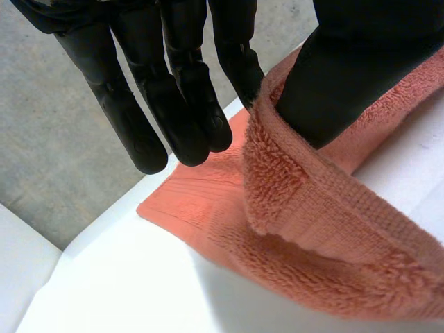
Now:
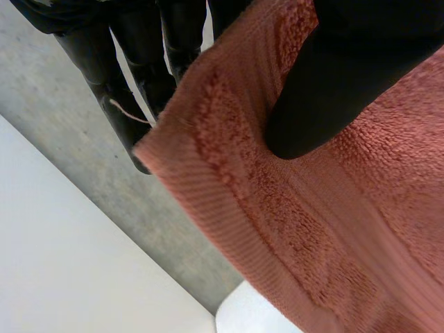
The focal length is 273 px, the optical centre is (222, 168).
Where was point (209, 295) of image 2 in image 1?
[60, 232]
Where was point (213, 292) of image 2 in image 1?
[65, 227]
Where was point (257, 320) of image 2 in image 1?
[94, 248]
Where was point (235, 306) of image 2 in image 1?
[83, 240]
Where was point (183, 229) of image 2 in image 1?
[17, 144]
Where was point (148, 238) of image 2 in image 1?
out of view
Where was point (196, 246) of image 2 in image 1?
[39, 167]
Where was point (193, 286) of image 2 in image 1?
[37, 219]
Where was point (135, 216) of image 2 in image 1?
out of view
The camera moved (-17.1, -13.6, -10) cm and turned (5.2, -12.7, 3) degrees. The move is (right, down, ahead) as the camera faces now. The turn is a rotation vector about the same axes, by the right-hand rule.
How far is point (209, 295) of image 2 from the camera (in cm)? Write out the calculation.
In image 1: (60, 232)
Lens distortion: small
Corrected for the turn = (60, 232) rotated by (-5.2, 12.7, -3) degrees = (134, 258)
Disparity in x = 134 − 209 = -75 px
Pixels from centre = 134 − 222 = -88 px
Depth = (focal length × move right − pixels from centre × move ahead) / disparity = (273 × (-17.1) − (-88) × (-10)) / (-75) = (-4668.3 − 880) / (-75) = -5548.3 / (-75) = 74.0 cm
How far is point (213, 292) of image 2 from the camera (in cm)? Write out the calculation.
In image 1: (65, 227)
Lens distortion: small
Corrected for the turn = (65, 227) rotated by (-5.2, 12.7, -3) degrees = (138, 253)
Disparity in x = 138 − 213 = -75 px
Pixels from centre = 138 − 222 = -84 px
Depth = (focal length × move right − pixels from centre × move ahead) / disparity = (273 × (-17.1) − (-84) × (-10)) / (-75) = (-4668.3 − 840) / (-75) = -5508.3 / (-75) = 73.4 cm
